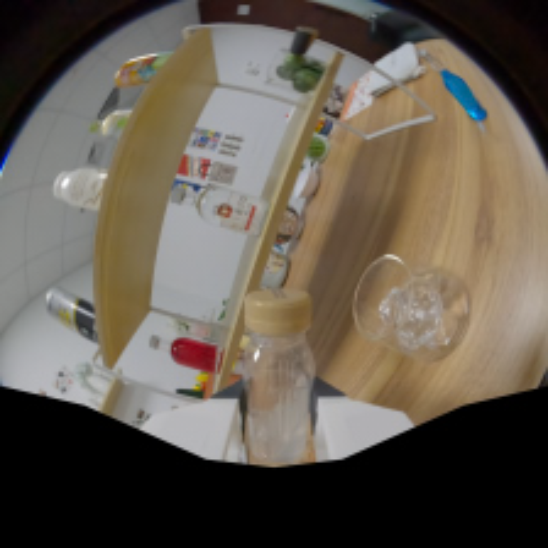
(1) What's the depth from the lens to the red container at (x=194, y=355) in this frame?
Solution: 23.8 cm or so.
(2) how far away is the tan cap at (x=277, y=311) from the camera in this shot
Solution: Estimated at 8.9 cm.
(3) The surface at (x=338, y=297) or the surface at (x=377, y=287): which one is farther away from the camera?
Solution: Farther: the surface at (x=338, y=297)
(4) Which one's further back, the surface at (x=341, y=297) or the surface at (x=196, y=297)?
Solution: The surface at (x=196, y=297) is deeper.
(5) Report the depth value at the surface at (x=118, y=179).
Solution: Maybe 15.5 cm.
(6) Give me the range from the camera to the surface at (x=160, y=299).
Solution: The camera is 178.6 cm from the surface at (x=160, y=299).
